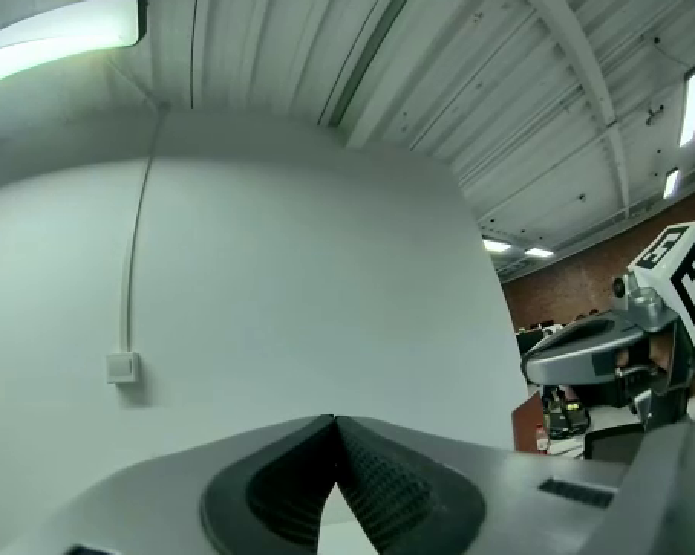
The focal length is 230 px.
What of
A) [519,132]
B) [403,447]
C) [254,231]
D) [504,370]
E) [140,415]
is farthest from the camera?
[519,132]

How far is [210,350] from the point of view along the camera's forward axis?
63.2 cm

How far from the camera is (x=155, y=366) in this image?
0.538m

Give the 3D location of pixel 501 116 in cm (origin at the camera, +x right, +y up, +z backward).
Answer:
(117.1, 125.5, -145.0)

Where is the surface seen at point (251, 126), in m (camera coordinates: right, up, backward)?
(-0.494, 0.822, -1.087)

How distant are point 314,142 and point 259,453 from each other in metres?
1.437

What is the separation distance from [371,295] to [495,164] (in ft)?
6.632

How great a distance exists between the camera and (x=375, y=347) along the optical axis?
0.895 metres

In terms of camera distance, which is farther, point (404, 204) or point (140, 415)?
point (404, 204)

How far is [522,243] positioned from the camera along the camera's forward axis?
3995mm

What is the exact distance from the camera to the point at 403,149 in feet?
5.371

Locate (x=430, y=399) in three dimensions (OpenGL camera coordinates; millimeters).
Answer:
(380, -539, -920)

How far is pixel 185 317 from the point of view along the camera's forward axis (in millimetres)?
637

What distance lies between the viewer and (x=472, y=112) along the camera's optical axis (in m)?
1.418

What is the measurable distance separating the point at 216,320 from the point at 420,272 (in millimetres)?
957

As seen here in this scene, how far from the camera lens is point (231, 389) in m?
0.614

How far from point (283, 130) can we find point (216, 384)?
1.283 metres

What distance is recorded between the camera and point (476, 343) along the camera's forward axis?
120.4cm

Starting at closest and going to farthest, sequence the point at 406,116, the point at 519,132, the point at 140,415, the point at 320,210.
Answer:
the point at 140,415 < the point at 320,210 < the point at 406,116 < the point at 519,132

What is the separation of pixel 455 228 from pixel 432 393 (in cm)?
109.3

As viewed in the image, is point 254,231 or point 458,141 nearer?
point 254,231

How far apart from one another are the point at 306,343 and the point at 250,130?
110.8cm

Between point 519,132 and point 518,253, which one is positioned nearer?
point 519,132
